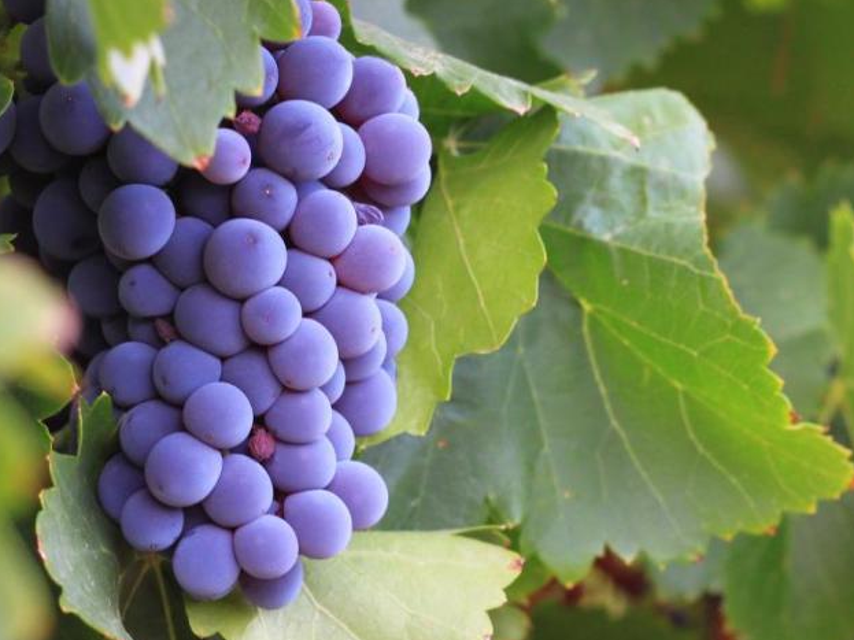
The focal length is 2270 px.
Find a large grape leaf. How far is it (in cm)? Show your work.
Pixel: (620, 373)
Endpoints: (581, 573), (676, 96)
Size in pixels = √((676 − 581)² + (573 − 96)²) = 486 px
Actual size ≈ 13.9 cm
Depth = focal length × actual size / size in pixels = 2270 × 13.9 / 486 = 64.9 cm
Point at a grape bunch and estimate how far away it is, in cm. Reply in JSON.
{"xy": [225, 295], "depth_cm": 57.1}
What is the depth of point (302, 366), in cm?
56.7
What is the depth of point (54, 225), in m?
0.58
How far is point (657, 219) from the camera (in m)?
0.64
